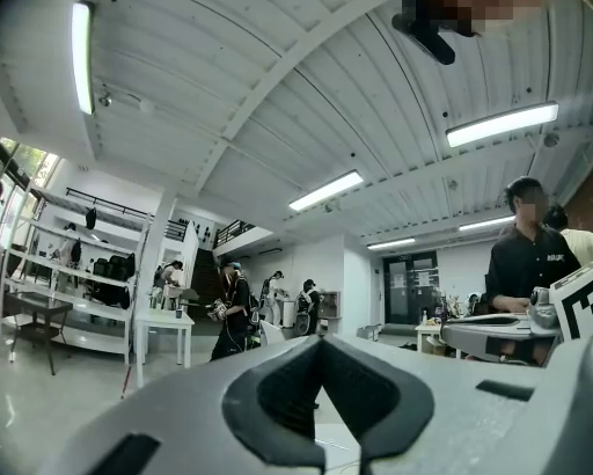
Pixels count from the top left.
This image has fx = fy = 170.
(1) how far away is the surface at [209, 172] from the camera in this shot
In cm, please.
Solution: About 242.5 cm.
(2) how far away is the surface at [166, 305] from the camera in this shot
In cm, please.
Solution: About 443.6 cm.
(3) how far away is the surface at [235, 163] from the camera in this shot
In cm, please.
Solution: About 253.0 cm.
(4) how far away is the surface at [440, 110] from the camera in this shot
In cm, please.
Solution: About 125.5 cm.
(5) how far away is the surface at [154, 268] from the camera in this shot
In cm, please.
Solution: About 245.7 cm.
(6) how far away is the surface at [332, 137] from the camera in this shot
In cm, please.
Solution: About 193.6 cm.
